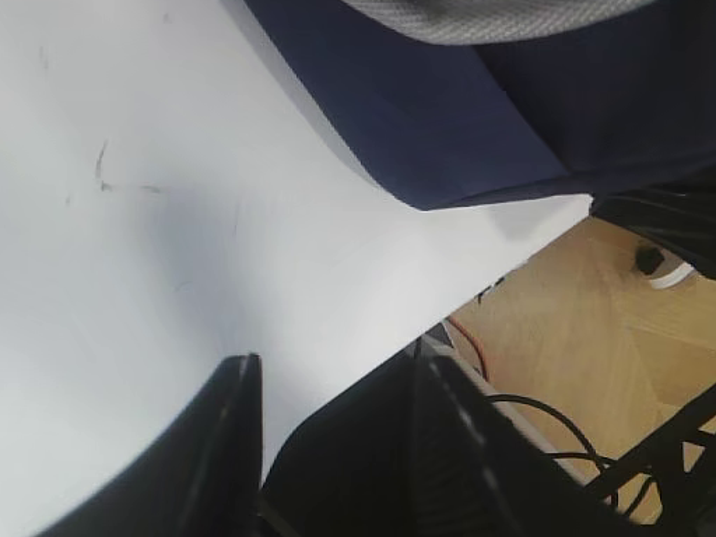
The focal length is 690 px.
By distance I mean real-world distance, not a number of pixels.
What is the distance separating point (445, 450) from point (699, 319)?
1564mm

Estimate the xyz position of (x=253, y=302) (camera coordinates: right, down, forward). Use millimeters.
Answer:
(-52, 17, 341)

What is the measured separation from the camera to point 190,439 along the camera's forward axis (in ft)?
0.291

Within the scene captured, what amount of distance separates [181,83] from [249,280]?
0.100 m

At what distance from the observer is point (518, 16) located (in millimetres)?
174

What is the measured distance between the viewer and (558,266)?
4.369 feet

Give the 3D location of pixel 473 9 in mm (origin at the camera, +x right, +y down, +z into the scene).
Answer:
(31, -69, 182)

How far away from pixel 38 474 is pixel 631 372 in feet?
4.342

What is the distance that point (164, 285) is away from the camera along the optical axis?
321mm

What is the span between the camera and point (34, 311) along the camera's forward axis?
0.299 metres

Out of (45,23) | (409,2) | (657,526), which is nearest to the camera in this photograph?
(409,2)

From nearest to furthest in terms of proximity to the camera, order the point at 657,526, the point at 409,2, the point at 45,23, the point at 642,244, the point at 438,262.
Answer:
the point at 409,2, the point at 45,23, the point at 438,262, the point at 657,526, the point at 642,244

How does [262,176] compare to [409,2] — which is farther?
[262,176]

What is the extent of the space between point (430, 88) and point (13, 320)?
0.204 m

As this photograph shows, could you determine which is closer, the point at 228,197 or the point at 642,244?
the point at 228,197

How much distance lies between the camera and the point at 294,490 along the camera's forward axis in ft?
2.560

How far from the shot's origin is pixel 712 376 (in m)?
1.529

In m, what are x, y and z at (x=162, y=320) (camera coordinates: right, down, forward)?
(-0.092, 0.025, 0.323)

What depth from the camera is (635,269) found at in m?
1.413

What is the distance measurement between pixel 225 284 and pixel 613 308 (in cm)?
120.7

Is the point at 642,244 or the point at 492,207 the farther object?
the point at 642,244

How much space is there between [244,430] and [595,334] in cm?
137.9

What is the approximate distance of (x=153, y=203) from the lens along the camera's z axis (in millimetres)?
315
